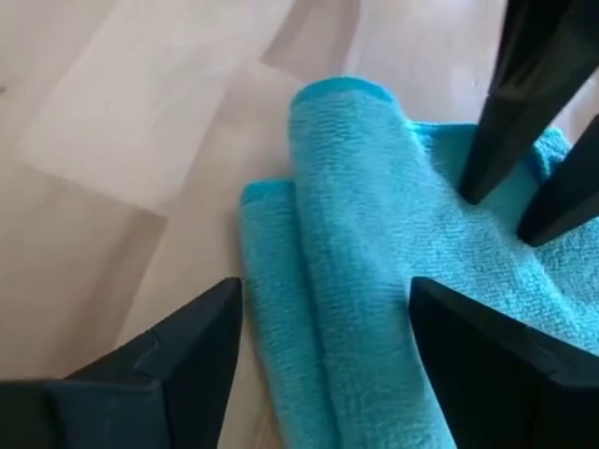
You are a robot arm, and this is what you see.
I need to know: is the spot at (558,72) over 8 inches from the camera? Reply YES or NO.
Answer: NO
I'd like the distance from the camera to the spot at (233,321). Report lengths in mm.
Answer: 93 millimeters
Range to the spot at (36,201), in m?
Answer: 0.098 meters
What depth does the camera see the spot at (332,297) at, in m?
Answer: 0.107 meters
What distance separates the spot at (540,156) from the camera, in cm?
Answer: 15.8 centimeters
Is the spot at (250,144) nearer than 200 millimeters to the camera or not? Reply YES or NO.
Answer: YES
